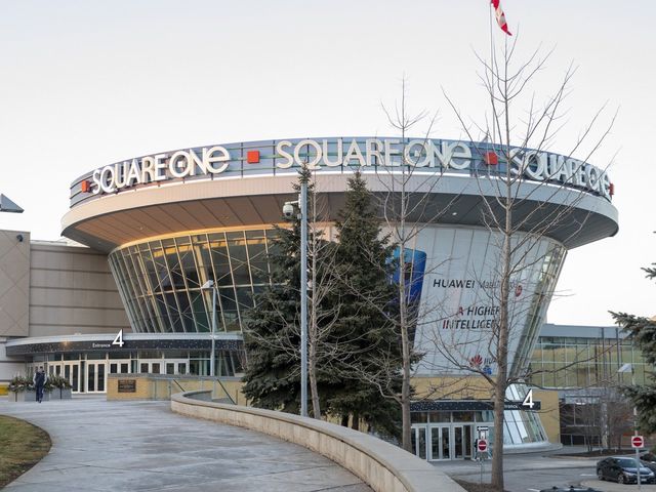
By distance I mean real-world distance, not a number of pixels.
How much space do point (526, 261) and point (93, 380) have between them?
1203 inches

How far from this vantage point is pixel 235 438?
724 inches

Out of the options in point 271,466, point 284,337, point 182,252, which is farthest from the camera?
point 182,252

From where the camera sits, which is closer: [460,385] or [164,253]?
[460,385]

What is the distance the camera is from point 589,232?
6372 cm

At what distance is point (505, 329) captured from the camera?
1758cm

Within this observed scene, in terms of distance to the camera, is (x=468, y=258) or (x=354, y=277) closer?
(x=354, y=277)

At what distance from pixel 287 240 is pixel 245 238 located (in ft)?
89.5

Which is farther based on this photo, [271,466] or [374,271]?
[374,271]

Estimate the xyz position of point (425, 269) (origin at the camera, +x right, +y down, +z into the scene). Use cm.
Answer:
(602, 142, 5503)

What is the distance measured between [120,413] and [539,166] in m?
33.2

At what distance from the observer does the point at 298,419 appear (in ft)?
56.9

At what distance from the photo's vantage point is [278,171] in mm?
52812

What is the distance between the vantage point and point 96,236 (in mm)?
64438

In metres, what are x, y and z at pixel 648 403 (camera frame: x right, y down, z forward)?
(6.16, 3.03, 17.22)

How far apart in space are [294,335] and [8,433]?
43.2 feet

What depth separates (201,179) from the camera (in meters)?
54.3

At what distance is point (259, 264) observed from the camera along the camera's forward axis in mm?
58219

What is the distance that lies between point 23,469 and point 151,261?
49397mm

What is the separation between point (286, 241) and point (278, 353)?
3861 millimetres

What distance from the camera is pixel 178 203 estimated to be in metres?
55.1

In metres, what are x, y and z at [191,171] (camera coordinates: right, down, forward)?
(-8.22, -4.46, 53.75)

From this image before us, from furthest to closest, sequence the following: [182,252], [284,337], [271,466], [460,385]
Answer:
[182,252], [460,385], [284,337], [271,466]
